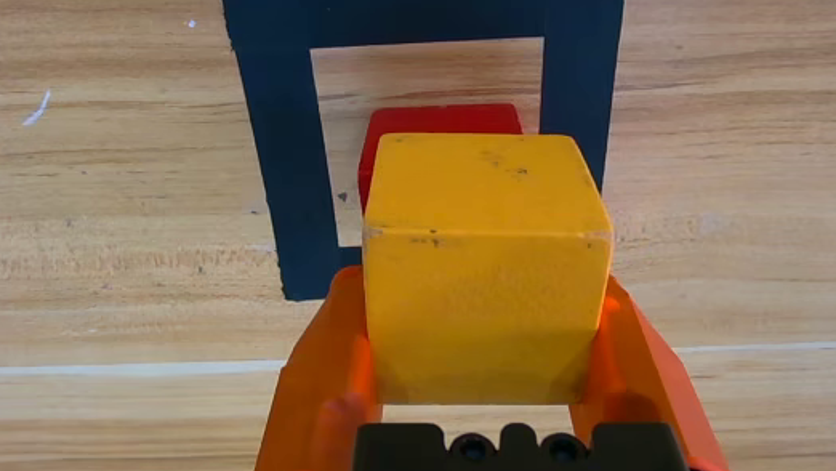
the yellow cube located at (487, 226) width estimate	43 mm
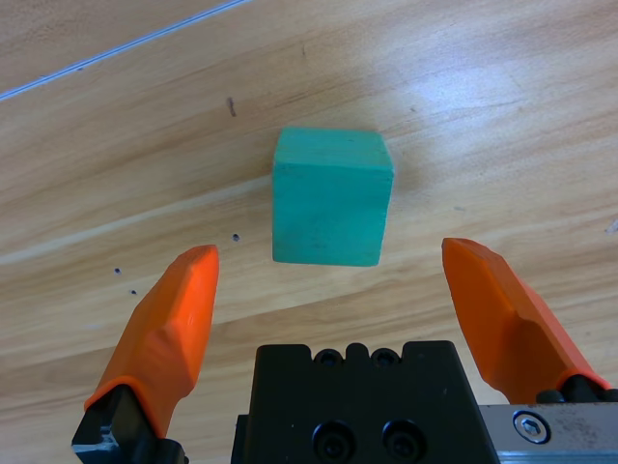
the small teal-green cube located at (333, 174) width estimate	39 mm
